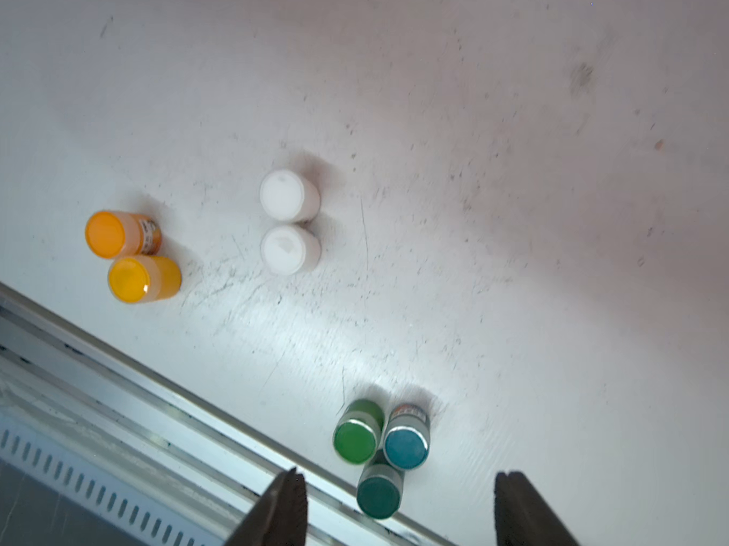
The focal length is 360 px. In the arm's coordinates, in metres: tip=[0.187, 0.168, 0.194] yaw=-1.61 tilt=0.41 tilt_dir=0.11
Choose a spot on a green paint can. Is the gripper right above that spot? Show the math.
Green paint can: pixel (379, 488)
Spot straight below the gripper: (424, 341)
Gap right in the image: about -0.030 m
Gap up in the image: about -0.093 m
Image right, in the arm's axes = (cos(yaw), sin(yaw)) = (cos(-1.61), sin(-1.61)) = (-0.039, -0.999)
Image up, in the arm's axes = (-sin(yaw), cos(yaw)) = (0.999, -0.039)
Move = gap right * image right + gap up * image up = -0.030 * (-0.039, -0.999) + (-0.093) * (0.999, -0.039) = (-0.092, 0.034) m
Target = tip + move = (0.187, 0.168) + (-0.092, 0.034) = (0.095, 0.202) m
Distance to move = sqrt((-0.092)^2 + 0.034^2) = 0.098 m
Lined up (within 0.02 m)? 0.098 >= 0.02, so no
